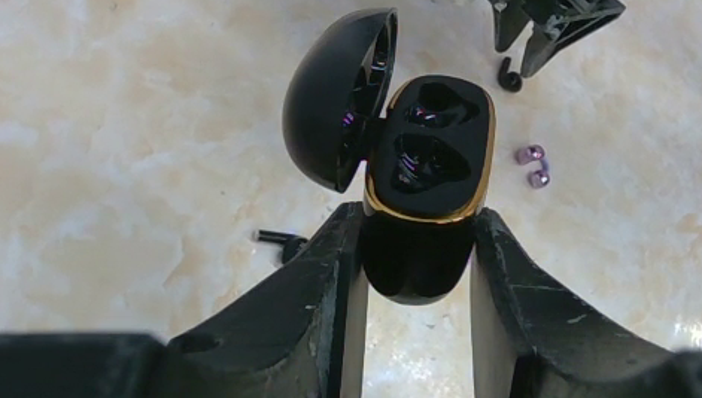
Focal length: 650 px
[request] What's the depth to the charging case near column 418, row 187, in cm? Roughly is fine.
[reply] Maybe 12cm.
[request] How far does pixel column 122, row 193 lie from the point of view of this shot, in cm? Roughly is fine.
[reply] Depth: 35cm.
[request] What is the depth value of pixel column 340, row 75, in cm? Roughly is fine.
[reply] The camera is 11cm from pixel column 340, row 75.
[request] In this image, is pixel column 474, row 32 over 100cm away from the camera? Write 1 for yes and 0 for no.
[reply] 0
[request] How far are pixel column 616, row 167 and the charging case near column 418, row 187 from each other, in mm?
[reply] My estimate is 404mm.
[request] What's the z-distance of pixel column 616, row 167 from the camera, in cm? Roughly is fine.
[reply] Roughly 47cm.
